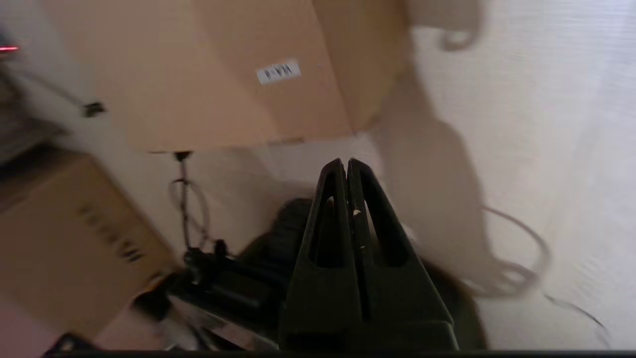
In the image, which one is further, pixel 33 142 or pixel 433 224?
pixel 33 142

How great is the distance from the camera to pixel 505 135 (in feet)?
1.09

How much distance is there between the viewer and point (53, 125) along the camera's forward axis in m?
0.87

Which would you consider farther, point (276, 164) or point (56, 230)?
point (56, 230)

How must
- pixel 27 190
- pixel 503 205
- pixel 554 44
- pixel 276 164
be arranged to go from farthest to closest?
pixel 27 190 → pixel 276 164 → pixel 503 205 → pixel 554 44

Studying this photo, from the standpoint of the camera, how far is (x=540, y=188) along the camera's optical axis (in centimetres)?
35.3

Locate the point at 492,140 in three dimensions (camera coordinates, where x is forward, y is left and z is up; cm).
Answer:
(34.2, -18.6, 4.3)

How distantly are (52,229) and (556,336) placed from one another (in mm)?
1127

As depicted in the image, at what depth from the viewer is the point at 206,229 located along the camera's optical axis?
870mm

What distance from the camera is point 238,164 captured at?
59.4 centimetres

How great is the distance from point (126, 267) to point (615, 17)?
1145 mm

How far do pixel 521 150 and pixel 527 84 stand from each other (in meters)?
0.07

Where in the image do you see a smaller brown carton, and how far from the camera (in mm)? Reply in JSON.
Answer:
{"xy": [65, 244], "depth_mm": 841}

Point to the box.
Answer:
[208, 70]

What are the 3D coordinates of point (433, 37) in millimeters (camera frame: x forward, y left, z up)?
(300, -107, 135)

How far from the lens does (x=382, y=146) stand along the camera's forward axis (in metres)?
0.41

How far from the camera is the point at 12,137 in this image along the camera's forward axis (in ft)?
2.89

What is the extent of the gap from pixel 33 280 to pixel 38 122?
0.44 meters

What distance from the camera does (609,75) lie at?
0.26 metres
